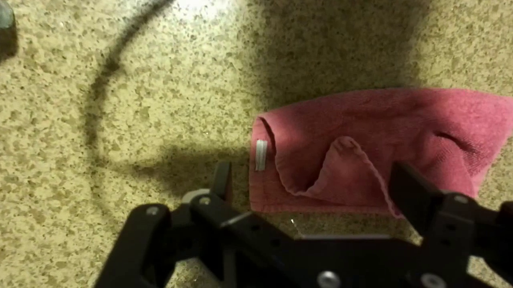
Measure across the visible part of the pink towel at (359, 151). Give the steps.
True size ≈ 24.6 cm
Edge pixels: (250, 151), (497, 153)
Size in the image = sqrt((497 - 250)^2 + (153 - 151)^2) = 247 px
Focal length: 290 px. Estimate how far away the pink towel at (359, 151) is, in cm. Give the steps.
Depth = focal length * true size / size in the image = 290 * 24.6 / 247 = 28.9 cm
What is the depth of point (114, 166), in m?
0.248
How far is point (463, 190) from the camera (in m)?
0.285
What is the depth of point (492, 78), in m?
0.305
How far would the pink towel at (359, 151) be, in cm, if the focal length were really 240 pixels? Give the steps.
Depth = focal length * true size / size in the image = 240 * 24.6 / 247 = 23.9 cm
